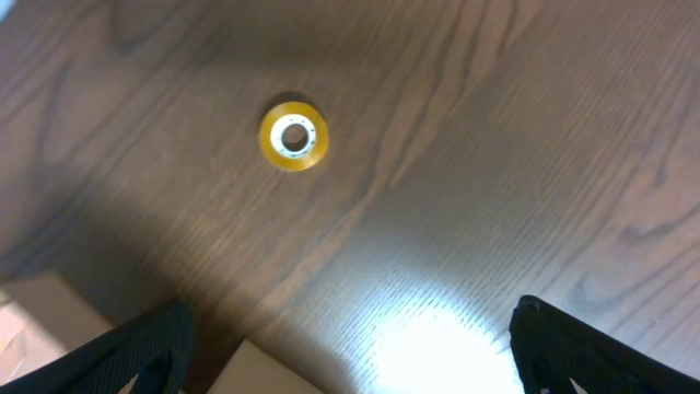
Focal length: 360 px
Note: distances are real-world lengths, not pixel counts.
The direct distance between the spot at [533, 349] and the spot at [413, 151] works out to 0.234 meters.
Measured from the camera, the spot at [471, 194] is 0.308 meters away.
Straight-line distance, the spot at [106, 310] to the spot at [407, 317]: 0.270 meters.
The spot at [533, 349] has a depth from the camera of 0.085 meters.
